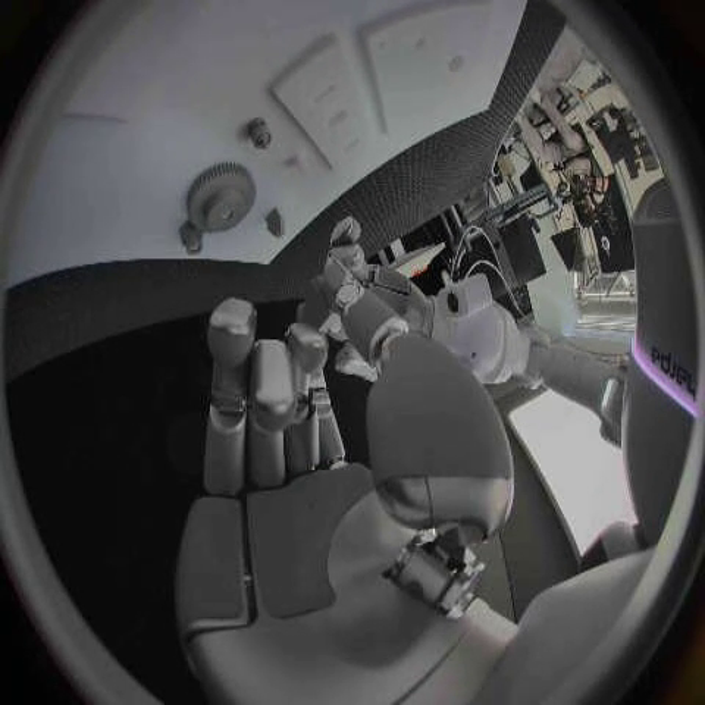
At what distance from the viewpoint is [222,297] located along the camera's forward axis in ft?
0.983

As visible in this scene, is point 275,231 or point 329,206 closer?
point 275,231

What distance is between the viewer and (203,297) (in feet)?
0.857

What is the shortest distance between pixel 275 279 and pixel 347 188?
226 mm

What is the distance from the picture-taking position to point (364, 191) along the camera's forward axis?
26.1 centimetres

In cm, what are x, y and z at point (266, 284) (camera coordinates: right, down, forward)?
(-16.8, -11.1, 38.1)

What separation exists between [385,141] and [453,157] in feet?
0.589

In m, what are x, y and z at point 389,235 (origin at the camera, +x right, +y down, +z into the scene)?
(0.122, -0.266, 0.524)

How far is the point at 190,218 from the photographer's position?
118 millimetres

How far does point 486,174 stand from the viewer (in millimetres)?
345

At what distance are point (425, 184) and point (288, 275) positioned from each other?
1.052 ft

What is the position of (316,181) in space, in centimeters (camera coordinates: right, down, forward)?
(-3.5, -15.2, 18.9)

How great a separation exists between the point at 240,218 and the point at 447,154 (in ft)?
1.038

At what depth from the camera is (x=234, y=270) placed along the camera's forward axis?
0.849ft

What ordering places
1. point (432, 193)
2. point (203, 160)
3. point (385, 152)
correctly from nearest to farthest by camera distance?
point (203, 160), point (385, 152), point (432, 193)

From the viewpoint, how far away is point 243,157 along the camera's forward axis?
0.113 meters

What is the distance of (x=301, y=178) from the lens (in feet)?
0.568

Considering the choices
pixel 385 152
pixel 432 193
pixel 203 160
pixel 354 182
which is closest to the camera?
pixel 203 160

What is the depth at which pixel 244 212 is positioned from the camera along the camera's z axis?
14.7cm

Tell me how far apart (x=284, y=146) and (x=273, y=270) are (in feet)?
0.782

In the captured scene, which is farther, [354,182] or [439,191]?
[439,191]

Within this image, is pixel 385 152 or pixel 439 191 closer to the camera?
pixel 385 152
